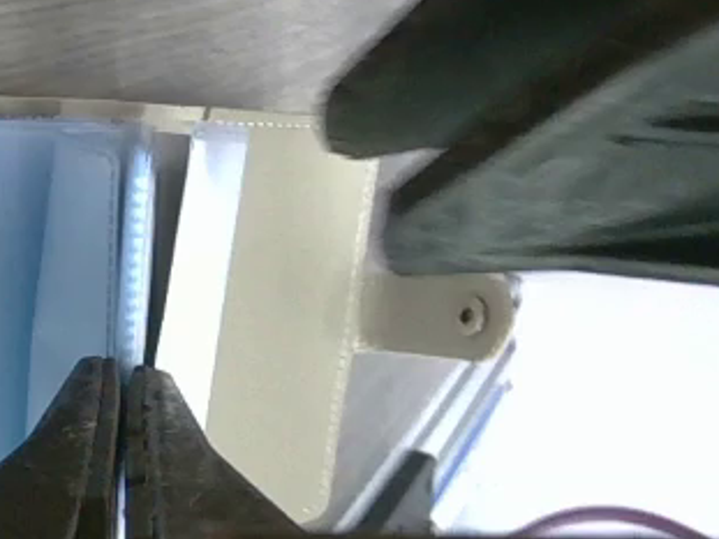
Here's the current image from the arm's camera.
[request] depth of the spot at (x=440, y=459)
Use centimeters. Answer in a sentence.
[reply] From the lens, the spot at (x=440, y=459) is about 53 cm away.
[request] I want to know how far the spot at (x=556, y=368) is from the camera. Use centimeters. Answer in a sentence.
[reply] In this image, the depth of the spot at (x=556, y=368) is roughly 67 cm.
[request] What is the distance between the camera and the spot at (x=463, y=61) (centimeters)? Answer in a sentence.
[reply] The range from the camera to the spot at (x=463, y=61) is 17 cm.
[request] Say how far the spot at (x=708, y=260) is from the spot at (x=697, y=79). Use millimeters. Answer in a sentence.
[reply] A string stretched from the spot at (x=708, y=260) to the spot at (x=697, y=79) would measure 32 mm.
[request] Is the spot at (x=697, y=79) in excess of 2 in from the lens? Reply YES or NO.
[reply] YES.
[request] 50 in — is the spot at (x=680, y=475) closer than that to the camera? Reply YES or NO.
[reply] YES.
